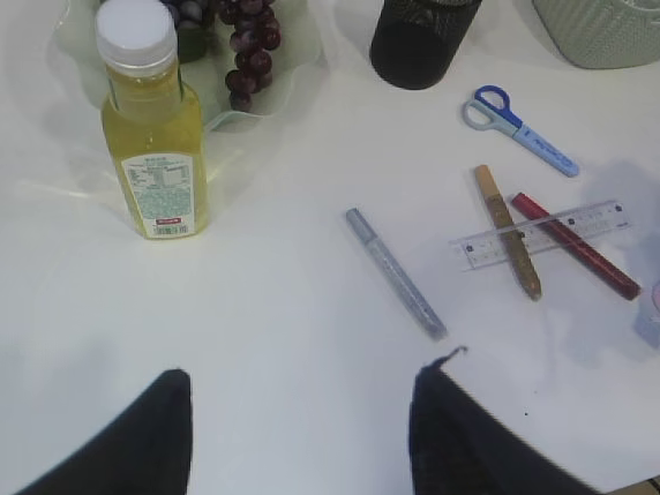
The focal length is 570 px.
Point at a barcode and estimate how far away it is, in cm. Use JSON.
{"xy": [181, 230], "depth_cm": 44.3}
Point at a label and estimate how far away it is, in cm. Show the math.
Position in the image: (158, 178)
Edge pixels: (134, 197), (194, 193)
Size in the image = sqrt((194 - 134)^2 + (197 - 193)^2) = 60 px
Physical size ≈ 4.0 cm
Distance = focal length * physical size / size in the image = 570 * 4.0 / 60 = 38.0 cm
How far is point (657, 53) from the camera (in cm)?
56.9
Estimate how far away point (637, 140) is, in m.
0.556
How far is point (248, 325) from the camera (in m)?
0.439
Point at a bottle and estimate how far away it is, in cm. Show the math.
Position in the image: (150, 112)
Edge pixels: (102, 122), (201, 115)
Size in the image = sqrt((201 - 102)^2 + (122 - 115)^2) = 99 px
Physical size ≈ 5.8 cm
Distance = focal length * physical size / size in the image = 570 * 5.8 / 99 = 33.4 cm
